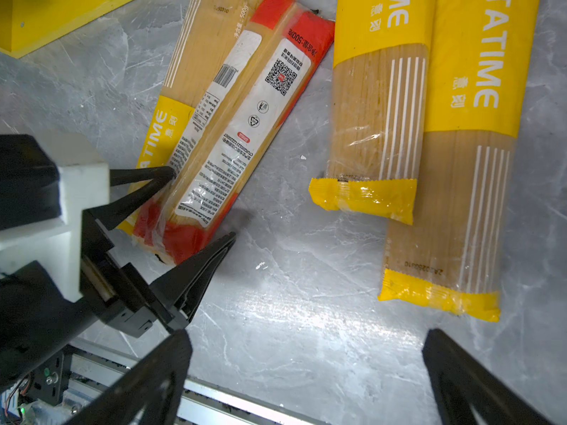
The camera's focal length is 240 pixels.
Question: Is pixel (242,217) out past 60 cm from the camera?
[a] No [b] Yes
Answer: [a] No

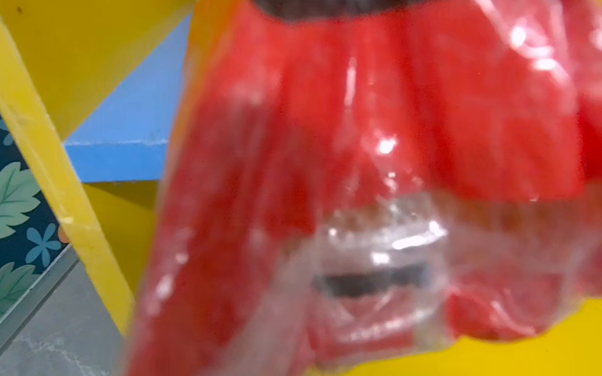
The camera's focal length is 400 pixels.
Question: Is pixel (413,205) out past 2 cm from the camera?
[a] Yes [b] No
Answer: [a] Yes

